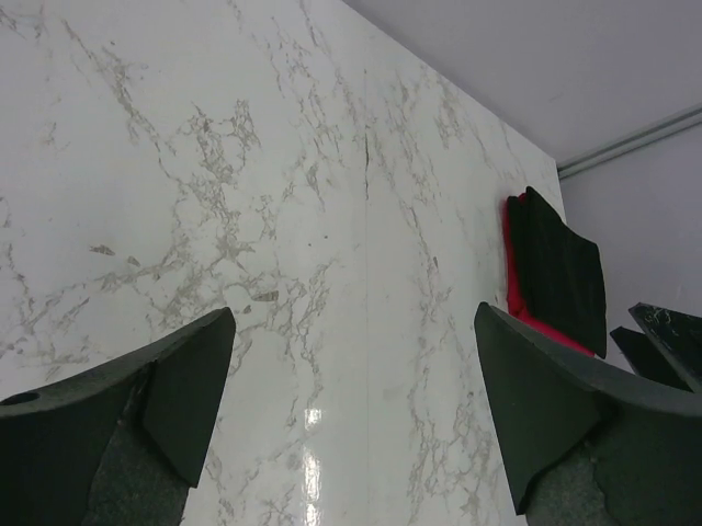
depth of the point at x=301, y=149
about 43.2 cm
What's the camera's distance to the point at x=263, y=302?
about 36.0 cm
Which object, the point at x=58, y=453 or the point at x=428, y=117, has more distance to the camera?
the point at x=428, y=117
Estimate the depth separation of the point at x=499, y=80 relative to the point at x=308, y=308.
about 29.6 cm
